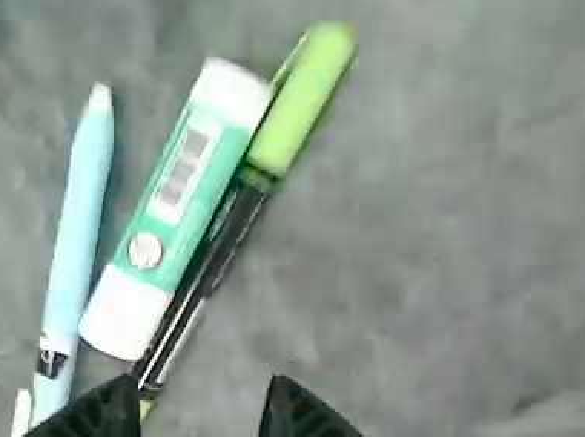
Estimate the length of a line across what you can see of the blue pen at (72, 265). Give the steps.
Actual span ≈ 1.1 cm
Endpoints: (52, 261), (93, 270)
Span in the image = sqrt((93 - 52)^2 + (270 - 261)^2) = 42 px
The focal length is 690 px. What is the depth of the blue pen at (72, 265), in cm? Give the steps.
Depth = focal length * actual span / span in the image = 690 * 1.1 / 42 = 18.1 cm
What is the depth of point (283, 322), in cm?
20.3
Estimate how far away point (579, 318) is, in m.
0.21
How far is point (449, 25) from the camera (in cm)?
19.0
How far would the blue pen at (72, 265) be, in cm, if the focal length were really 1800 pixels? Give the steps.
Depth = focal length * actual span / span in the image = 1800 * 1.1 / 42 = 47.1 cm
